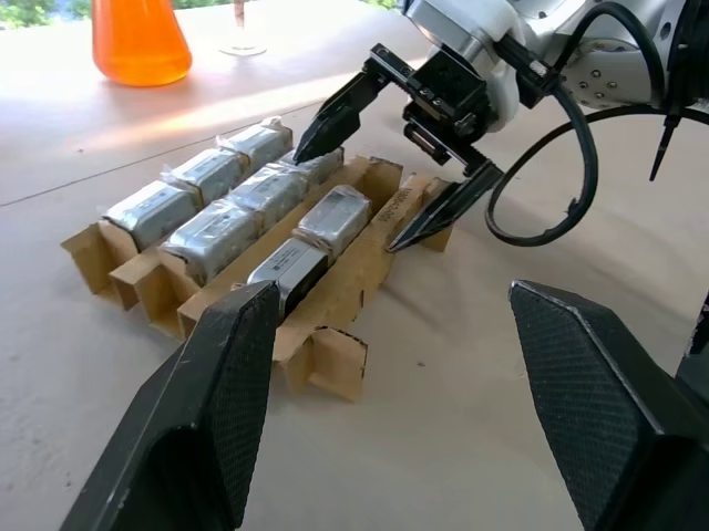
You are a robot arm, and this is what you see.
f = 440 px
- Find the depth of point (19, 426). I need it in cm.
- 17.4 centimetres.
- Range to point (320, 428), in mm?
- 189 millimetres.
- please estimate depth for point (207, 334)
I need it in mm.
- 73 millimetres.
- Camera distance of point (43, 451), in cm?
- 16.9 centimetres.
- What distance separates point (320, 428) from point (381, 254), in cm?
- 10.2 centimetres.
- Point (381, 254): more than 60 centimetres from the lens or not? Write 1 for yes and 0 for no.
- 0
